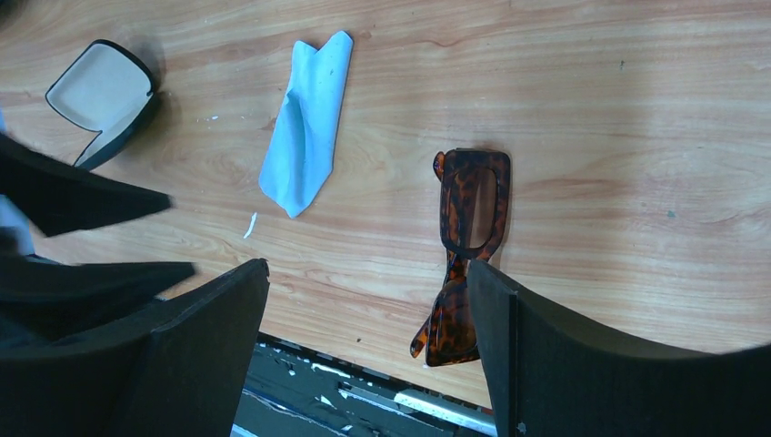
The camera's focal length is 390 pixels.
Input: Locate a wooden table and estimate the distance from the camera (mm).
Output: (636, 109), 200 millimeters
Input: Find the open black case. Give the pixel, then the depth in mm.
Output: (99, 90), 433 millimeters
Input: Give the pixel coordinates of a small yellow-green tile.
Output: Small yellow-green tile not found.
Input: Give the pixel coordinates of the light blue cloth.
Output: (305, 124)
